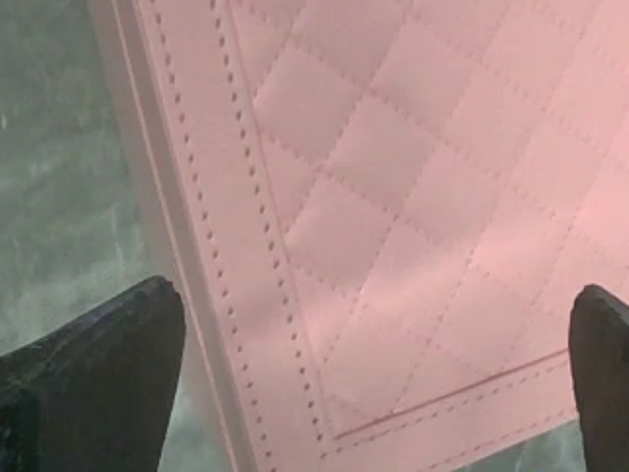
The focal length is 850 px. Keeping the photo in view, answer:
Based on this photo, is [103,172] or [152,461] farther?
[103,172]

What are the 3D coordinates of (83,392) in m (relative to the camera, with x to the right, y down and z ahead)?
(-0.027, 0.019, 0.107)

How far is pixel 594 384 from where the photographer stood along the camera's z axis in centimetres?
12.5

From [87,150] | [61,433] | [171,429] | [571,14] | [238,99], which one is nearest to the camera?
[61,433]

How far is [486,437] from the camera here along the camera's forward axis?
230 mm

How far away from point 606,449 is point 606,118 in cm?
13.9

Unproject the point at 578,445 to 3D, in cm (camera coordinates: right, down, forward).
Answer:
(11.9, 9.4, 37.4)

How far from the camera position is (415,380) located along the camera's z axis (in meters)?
0.22

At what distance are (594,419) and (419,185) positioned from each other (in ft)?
0.34

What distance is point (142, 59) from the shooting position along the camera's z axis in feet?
0.66

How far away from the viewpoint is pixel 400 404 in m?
0.22

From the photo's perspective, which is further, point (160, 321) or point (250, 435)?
point (250, 435)

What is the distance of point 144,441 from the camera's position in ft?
0.43

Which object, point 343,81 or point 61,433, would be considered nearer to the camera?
point 61,433

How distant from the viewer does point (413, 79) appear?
214mm

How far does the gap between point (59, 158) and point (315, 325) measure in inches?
5.02

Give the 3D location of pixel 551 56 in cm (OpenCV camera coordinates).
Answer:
(6.5, -4.9, 22.6)

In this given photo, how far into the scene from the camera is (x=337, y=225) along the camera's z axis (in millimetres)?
212

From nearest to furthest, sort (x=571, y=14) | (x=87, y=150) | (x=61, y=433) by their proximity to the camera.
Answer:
(x=61, y=433), (x=571, y=14), (x=87, y=150)

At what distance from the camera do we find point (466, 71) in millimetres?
219

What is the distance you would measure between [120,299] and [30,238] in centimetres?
17.9

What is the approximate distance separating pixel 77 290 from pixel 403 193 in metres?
0.14

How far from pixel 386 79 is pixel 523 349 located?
8.4 cm
